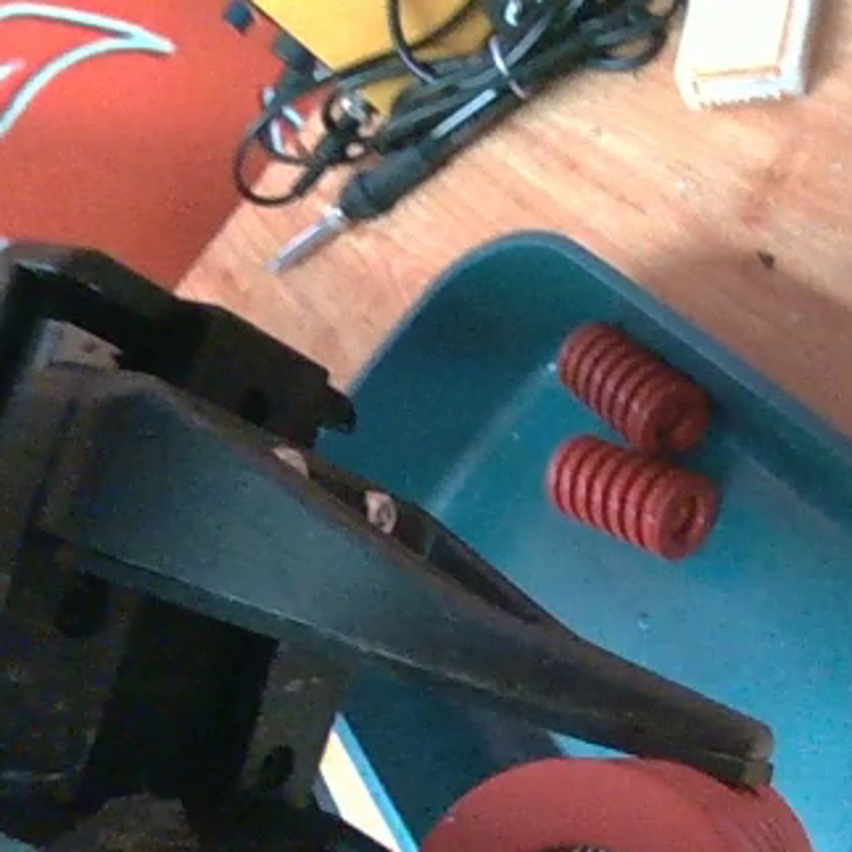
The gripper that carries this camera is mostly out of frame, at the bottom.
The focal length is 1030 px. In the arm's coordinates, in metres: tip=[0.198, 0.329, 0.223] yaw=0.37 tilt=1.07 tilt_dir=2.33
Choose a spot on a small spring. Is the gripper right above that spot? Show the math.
Small spring: pixel (658, 505)
Where the gripper would land: (539, 838)
Error right in the picture: about -0.078 m, ignoring height (the point only appears right of the landing spot because of the viewpoint)
Error up in the picture: about 0.128 m
Picture right, in the arm's axes = (cos(yaw), sin(yaw)) = (cos(0.37), sin(0.37)) = (0.932, 0.362)
Picture up, in the arm's axes = (-sin(yaw), cos(yaw)) = (-0.362, 0.932)
Move = error right * picture right + error up * picture up = -0.078 * (0.932, 0.362) + 0.128 * (-0.362, 0.932) = (-0.119, 0.091) m
Goal = tip + move = (0.198, 0.329) + (-0.119, 0.091) = (0.079, 0.420) m
Length of the move = sqrt((-0.119)^2 + 0.091^2) = 0.150 m
Lined up (within 0.02 m)? 0.150 >= 0.02, so no
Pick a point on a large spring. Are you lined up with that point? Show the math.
Large spring: pixel (658, 410)
Where the gripper would land: (539, 838)
Error right in the picture: about -0.078 m, ignoring height (the point only appears right of the landing spot because of the viewpoint)
Error up in the picture: about 0.163 m
Picture right, in the arm's axes = (cos(yaw), sin(yaw)) = (cos(0.37), sin(0.37)) = (0.932, 0.362)
Picture up, in the arm's axes = (-sin(yaw), cos(yaw)) = (-0.362, 0.932)
Move = error right * picture right + error up * picture up = -0.078 * (0.932, 0.362) + 0.163 * (-0.362, 0.932) = (-0.132, 0.124) m
Goal = tip + move = (0.198, 0.329) + (-0.132, 0.124) = (0.066, 0.453) m
Length of the move = sqrt((-0.132)^2 + 0.124^2) = 0.181 m
Lined up (within 0.02 m)? 0.181 >= 0.02, so no
